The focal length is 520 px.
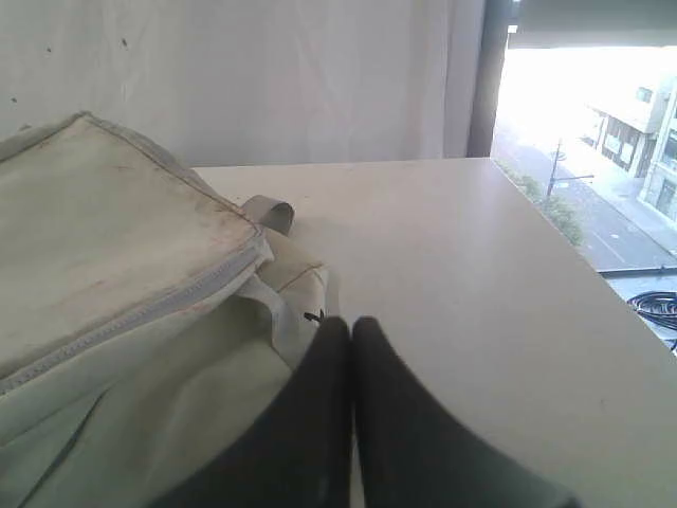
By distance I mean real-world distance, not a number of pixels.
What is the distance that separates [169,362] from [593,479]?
27.6 centimetres

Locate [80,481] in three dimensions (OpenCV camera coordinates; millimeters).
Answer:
(-139, 136, 285)

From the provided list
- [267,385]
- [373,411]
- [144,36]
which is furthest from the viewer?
[144,36]

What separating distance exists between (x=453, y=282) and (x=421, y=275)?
30 millimetres

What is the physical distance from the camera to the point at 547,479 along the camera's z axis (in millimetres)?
301

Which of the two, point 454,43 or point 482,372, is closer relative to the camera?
point 482,372

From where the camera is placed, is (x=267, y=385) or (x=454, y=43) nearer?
(x=267, y=385)

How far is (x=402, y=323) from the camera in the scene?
0.428m

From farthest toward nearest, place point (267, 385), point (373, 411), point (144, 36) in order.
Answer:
point (144, 36) → point (267, 385) → point (373, 411)

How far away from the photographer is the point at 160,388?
351 millimetres

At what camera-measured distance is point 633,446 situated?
32.3 centimetres

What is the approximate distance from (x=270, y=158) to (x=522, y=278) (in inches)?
17.06

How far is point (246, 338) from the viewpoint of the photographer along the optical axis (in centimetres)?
39.5

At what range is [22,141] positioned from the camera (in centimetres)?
40.7

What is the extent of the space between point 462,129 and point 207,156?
39.4 cm

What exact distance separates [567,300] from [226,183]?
427 mm

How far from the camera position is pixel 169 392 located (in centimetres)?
35.1

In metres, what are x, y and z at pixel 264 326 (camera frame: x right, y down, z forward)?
(-0.056, 0.075, 0.404)

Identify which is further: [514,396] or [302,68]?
[302,68]

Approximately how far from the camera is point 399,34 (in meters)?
0.721

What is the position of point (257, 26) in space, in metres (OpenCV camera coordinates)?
(-0.106, -0.270, 0.696)

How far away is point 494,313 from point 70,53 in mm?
627

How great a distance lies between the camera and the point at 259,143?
776 millimetres
